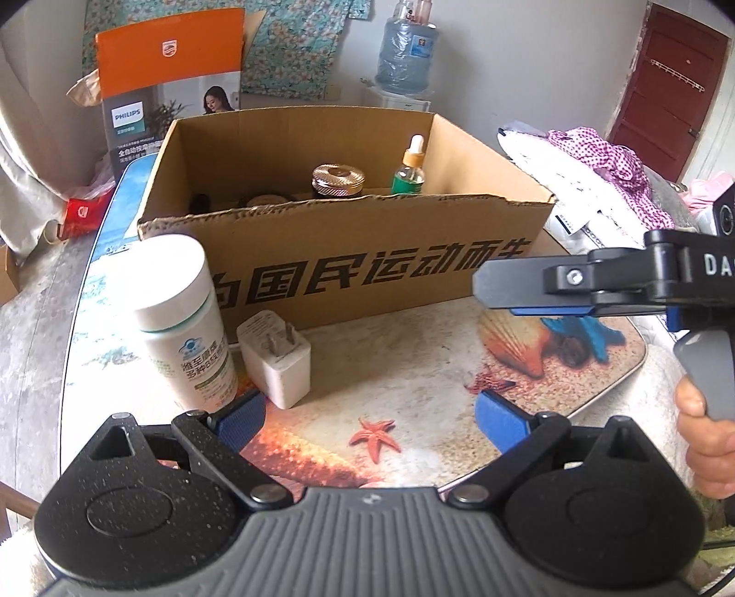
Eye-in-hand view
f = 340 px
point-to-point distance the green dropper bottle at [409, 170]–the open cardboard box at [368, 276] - 17.5 cm.
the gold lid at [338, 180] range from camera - 34.9 cm.
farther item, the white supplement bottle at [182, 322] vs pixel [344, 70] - Pixel [344, 70].
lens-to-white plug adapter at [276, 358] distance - 18.7 cm.
